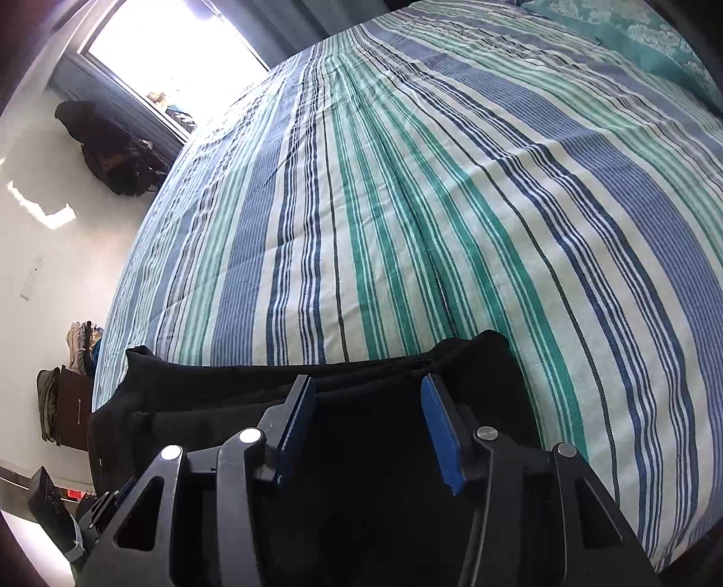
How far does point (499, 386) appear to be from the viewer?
97 millimetres

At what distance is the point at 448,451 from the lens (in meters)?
0.067

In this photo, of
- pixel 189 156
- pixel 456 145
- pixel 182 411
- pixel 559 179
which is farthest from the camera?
pixel 189 156

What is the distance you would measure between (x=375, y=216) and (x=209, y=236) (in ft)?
0.835

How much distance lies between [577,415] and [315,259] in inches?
7.50

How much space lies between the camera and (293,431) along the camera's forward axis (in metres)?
0.074

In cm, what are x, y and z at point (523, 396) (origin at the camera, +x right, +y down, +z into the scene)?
(6.5, 3.5, 9.8)

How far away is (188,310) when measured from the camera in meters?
0.270

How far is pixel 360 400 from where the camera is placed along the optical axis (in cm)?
10.3

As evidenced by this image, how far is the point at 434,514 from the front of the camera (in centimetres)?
8.2

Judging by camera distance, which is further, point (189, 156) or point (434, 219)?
point (189, 156)

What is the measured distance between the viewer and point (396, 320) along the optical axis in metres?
0.149

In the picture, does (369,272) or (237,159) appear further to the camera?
(237,159)

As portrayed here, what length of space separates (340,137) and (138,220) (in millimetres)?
2537

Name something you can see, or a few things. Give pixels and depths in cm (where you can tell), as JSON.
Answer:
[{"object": "striped bedspread", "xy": [406, 203], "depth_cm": 18.7}, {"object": "pants", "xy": [203, 384], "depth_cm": 16.9}, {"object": "bright window", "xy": [180, 49]}]

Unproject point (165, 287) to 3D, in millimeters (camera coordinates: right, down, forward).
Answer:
(-297, -35, 336)

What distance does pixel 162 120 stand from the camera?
157.4 centimetres

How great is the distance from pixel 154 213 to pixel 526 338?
98.7 centimetres
